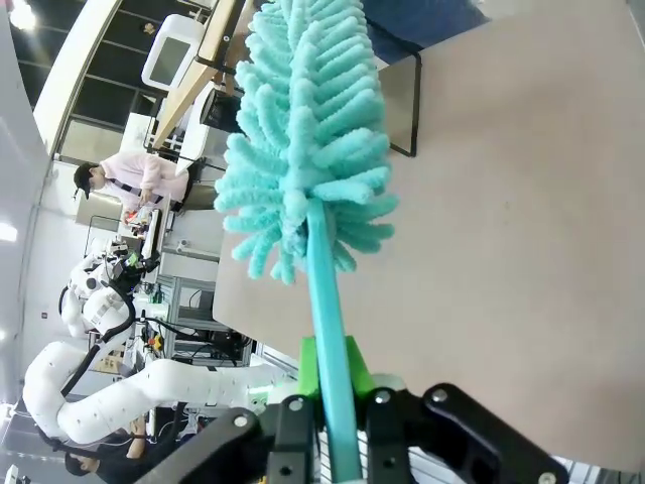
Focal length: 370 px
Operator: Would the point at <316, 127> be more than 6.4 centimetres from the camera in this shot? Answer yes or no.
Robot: yes
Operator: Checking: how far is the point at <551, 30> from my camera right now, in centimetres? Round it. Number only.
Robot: 37
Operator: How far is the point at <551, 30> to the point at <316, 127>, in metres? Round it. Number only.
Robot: 0.49
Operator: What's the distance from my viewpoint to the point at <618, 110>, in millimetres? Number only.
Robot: 300
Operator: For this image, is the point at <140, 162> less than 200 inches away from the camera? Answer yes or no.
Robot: yes
